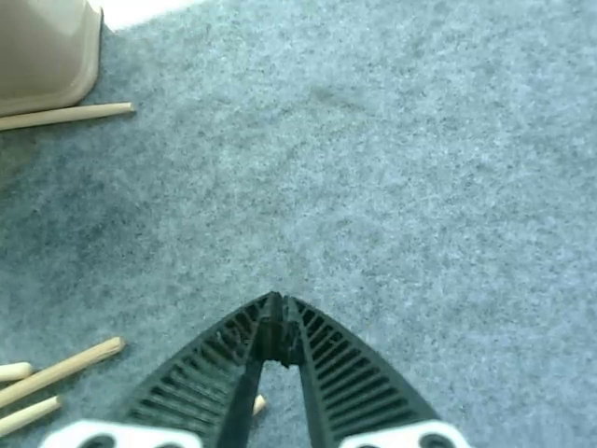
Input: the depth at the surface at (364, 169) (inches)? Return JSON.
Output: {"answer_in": 6.9}
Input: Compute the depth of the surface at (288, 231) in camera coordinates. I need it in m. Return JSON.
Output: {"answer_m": 0.168}
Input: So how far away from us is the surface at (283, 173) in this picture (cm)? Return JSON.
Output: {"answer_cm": 17.7}
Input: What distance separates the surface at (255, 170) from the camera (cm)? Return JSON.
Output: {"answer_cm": 17.8}
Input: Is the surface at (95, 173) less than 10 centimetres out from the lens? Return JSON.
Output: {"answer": false}
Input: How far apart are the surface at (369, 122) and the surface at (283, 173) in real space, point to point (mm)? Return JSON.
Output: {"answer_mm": 44}
